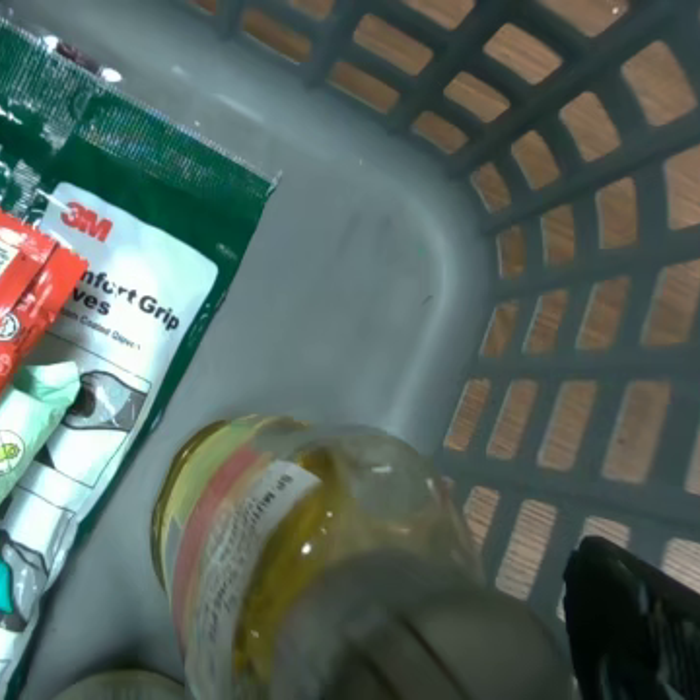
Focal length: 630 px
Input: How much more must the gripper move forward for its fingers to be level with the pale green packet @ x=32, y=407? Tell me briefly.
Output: Roughly 0.08 m.
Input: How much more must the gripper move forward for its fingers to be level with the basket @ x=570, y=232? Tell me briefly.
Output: Roughly 0.13 m.
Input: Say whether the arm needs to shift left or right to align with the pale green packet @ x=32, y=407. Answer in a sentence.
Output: It's left for the pale green packet @ x=32, y=407.
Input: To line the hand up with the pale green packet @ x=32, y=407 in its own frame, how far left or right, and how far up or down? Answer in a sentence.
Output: Move 0.07 m to the left and 0.02 m down.
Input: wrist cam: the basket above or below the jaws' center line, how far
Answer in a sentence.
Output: Nudge it 0.02 m up.
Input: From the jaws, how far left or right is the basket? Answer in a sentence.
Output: My estimate is 0.10 m to the right.
